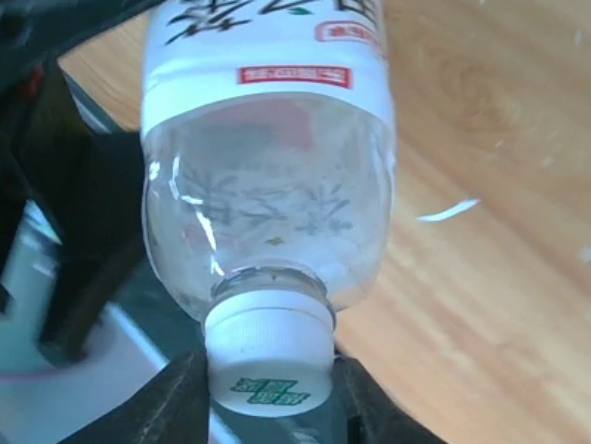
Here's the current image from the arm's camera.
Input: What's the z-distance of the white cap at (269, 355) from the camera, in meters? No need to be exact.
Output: 0.14 meters
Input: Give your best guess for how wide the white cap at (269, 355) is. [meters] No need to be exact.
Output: 0.03 meters
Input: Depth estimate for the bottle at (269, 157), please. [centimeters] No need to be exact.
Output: 16 centimeters
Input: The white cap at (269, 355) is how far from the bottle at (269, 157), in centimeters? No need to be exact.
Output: 5 centimeters
